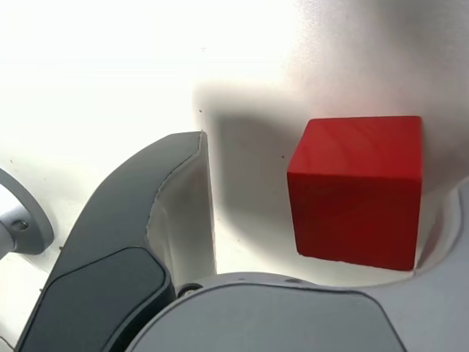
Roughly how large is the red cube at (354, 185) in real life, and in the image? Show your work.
Physical size: about 5.4 cm
Edges: (354, 118), (354, 263)
Apparent size = 263 - 118 = 145 px
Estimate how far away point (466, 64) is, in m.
0.112
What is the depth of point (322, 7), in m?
0.120
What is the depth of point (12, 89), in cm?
22.0
